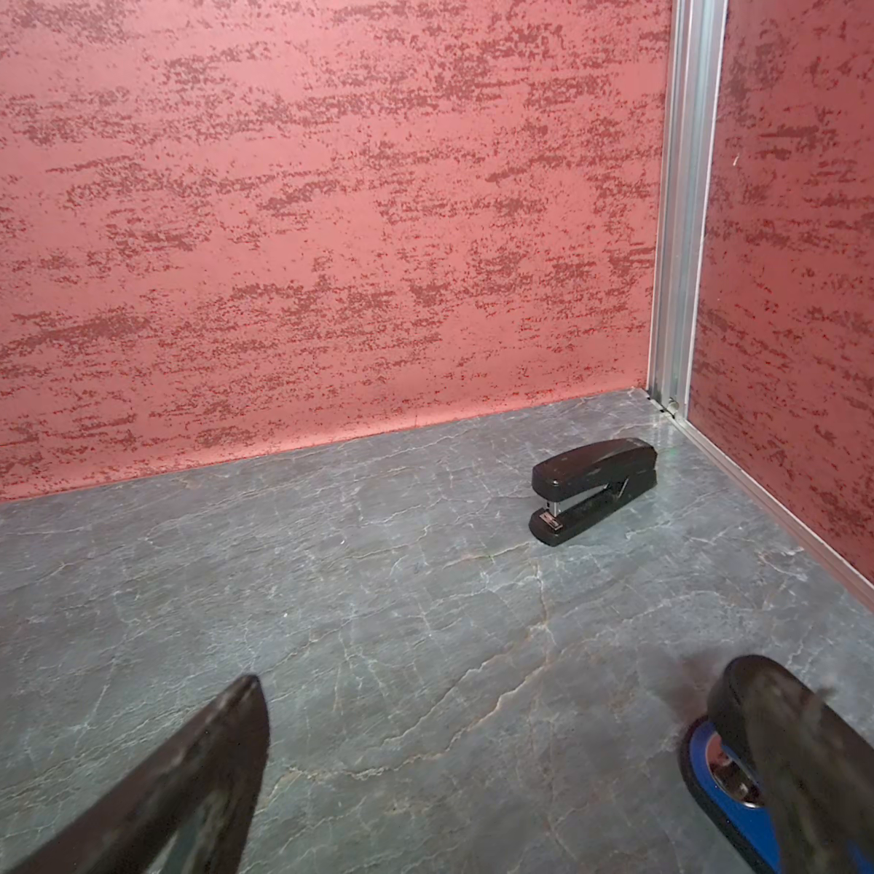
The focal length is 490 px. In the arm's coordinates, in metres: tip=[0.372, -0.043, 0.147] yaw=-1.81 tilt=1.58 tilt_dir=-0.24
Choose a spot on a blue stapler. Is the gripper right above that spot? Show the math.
Blue stapler: at (710, 765)
Spot straight below the gripper: below the image
Gap right in the image ≈ 0.073 m
Gap up in the image ≈ 0.061 m
Image right, in the arm's axes = (cos(yaw), sin(yaw)) = (cos(-1.81), sin(-1.81)) = (-0.237, -0.972)
Image up, in the arm's axes = (-sin(yaw), cos(yaw)) = (0.972, -0.237)
Move = gap right * image right + gap up * image up = 0.073 * (-0.237, -0.972) + 0.061 * (0.972, -0.237) = (0.042, -0.085) m
Target = tip + move = (0.372, -0.043) + (0.042, -0.085) = (0.414, -0.128) m
Length of the move = sqrt(0.042^2 + (-0.085)^2) = 0.095 m
Lined up (within 0.02 m)? 0.095 >= 0.02, so no
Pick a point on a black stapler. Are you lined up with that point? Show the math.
Black stapler: at (595, 487)
Spot straight below the gripper: below the image
Gap right in the image ≈ 0.054 m
Gap up in the image ≈ 0.226 m
Image right, in the arm's axes = (cos(yaw), sin(yaw)) = (cos(-1.81), sin(-1.81)) = (-0.237, -0.972)
Image up, in the arm's axes = (-sin(yaw), cos(yaw)) = (0.972, -0.237)
Move = gap right * image right + gap up * image up = 0.054 * (-0.237, -0.972) + 0.226 * (0.972, -0.237) = (0.207, -0.106) m
Target = tip + move = (0.372, -0.043) + (0.207, -0.106) = (0.579, -0.149) m
Length of the move = sqrt(0.207^2 + (-0.106)^2) = 0.233 m
Lined up (within 0.02 m)? 0.233 >= 0.02, so no
